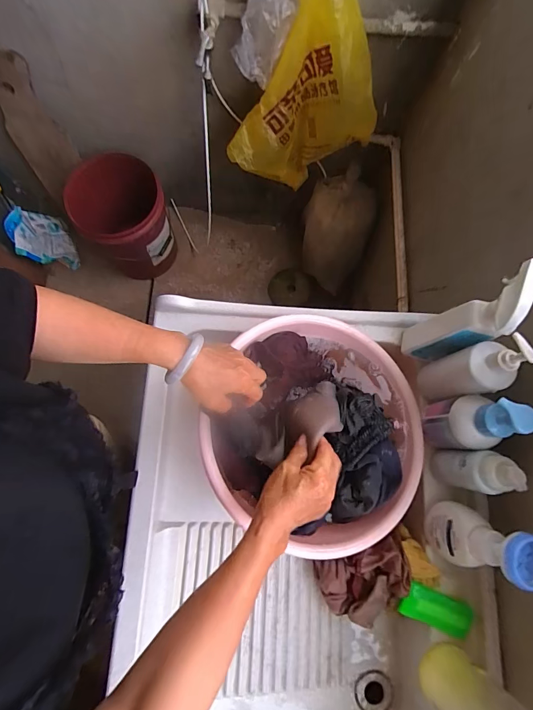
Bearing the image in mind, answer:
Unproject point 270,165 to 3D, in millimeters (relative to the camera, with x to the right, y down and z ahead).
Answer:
(10, -546, 1051)

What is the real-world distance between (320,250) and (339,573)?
1100mm

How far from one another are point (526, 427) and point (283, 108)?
88.9 centimetres

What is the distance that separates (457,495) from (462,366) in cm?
23.2

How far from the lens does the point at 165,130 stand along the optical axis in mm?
1183

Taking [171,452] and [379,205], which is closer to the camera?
[171,452]

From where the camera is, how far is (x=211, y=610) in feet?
1.15

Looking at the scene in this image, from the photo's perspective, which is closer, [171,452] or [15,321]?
[15,321]

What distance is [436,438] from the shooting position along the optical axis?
2.005ft

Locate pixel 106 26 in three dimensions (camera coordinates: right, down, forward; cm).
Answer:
(-40.4, -83.1, 91.4)

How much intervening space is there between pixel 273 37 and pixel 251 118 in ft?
0.60

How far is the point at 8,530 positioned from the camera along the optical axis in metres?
0.26

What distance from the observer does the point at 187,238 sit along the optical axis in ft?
5.11

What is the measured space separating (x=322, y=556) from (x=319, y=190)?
1.13m

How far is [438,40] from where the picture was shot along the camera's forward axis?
893mm

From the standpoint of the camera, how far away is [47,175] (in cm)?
131.4

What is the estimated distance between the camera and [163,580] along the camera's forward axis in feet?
1.88

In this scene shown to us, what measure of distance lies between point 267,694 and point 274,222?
4.991ft

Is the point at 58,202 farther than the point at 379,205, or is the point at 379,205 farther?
the point at 58,202

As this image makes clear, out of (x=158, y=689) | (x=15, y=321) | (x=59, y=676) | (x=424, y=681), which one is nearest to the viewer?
(x=59, y=676)

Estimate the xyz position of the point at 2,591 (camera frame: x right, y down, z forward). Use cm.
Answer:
(-18.0, 16.1, 24.3)

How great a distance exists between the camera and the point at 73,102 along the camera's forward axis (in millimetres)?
1096

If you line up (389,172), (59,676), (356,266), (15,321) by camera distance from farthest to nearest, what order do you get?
(356,266) → (389,172) → (15,321) → (59,676)
